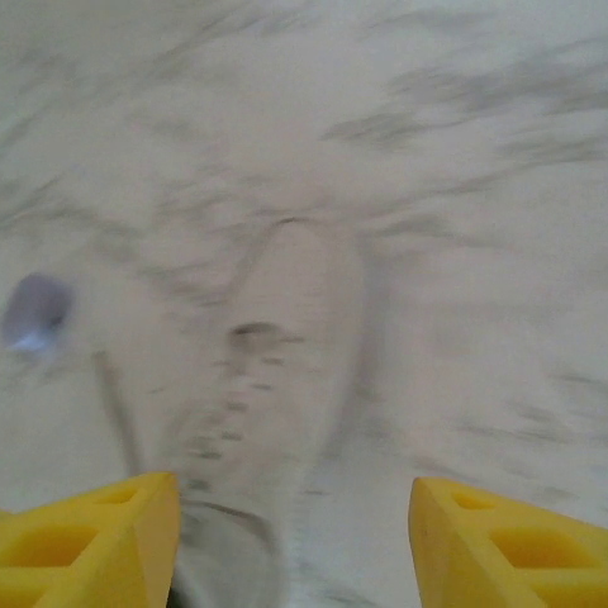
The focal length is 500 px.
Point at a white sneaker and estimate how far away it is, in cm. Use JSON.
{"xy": [285, 341], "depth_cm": 23.1}
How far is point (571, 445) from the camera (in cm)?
23.7
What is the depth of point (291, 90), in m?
0.379
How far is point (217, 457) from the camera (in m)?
0.208
